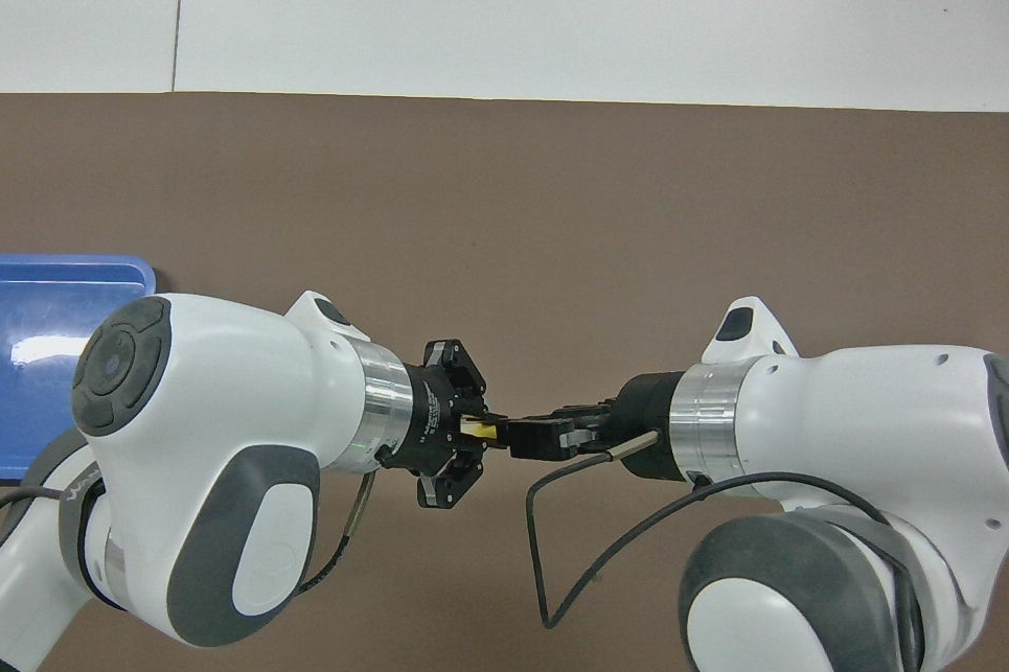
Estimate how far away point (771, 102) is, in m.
0.933
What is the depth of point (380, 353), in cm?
45.6
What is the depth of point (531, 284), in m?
0.897
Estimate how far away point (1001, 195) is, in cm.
92.5
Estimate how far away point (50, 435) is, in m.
0.857
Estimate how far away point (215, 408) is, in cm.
34.3
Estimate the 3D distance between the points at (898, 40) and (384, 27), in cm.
68.6
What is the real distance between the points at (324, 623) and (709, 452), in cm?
56.9
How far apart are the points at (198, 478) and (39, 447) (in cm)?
63.8
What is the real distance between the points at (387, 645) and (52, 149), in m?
0.755
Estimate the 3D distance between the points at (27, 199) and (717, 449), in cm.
89.4
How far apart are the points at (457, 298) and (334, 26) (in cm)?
40.2
